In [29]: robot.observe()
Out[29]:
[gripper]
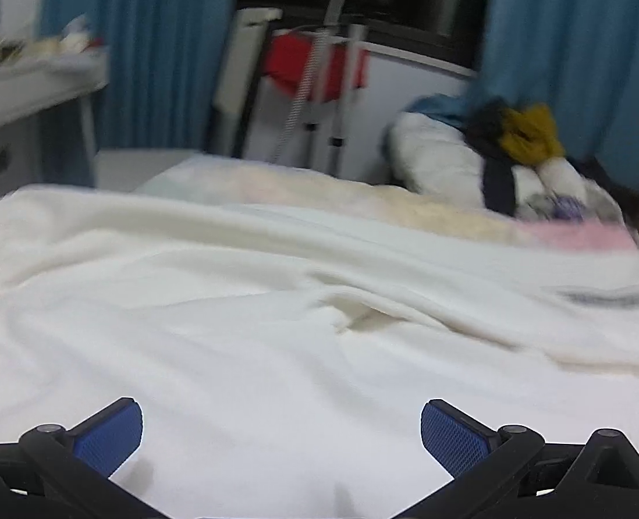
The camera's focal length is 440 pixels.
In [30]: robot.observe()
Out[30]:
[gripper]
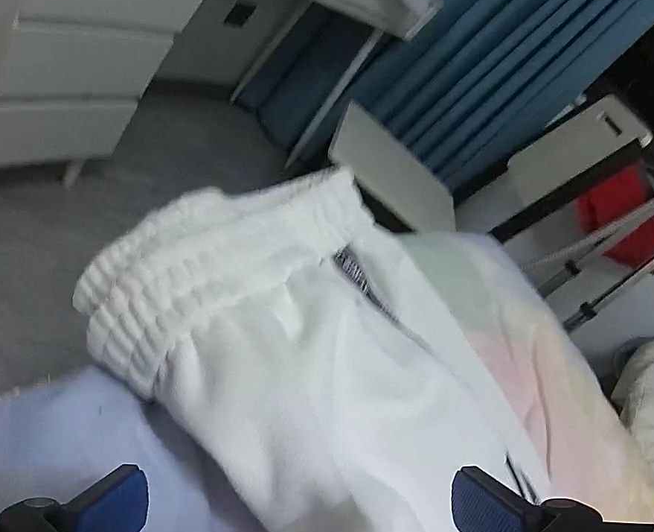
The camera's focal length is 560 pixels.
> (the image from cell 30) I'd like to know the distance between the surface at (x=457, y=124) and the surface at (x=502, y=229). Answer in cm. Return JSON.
{"value_cm": 59.9}
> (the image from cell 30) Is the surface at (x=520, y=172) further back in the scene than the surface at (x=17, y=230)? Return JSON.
{"value": true}
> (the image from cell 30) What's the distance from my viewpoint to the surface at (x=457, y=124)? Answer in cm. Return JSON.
{"value_cm": 177.8}
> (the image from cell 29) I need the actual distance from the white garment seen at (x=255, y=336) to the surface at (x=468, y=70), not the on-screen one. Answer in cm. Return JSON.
{"value_cm": 166.4}
